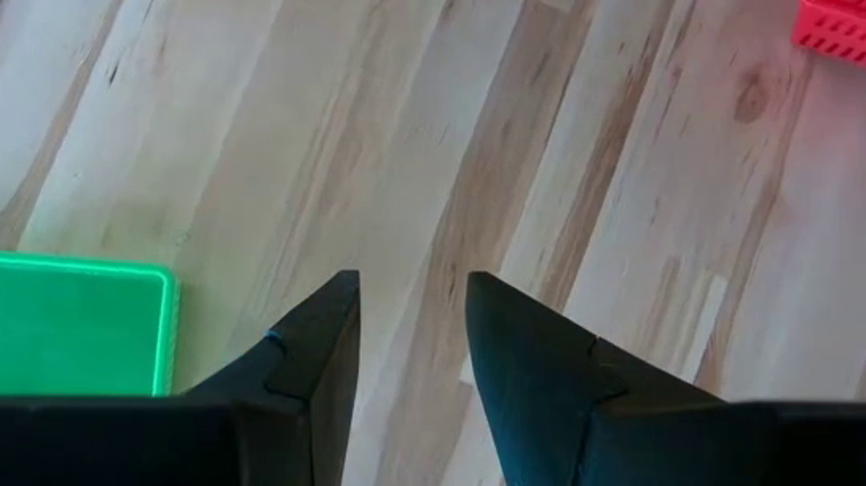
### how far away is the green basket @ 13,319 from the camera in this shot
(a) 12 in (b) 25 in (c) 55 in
a

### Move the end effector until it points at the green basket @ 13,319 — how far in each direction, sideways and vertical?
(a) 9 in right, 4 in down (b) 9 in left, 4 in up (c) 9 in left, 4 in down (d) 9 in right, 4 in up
c

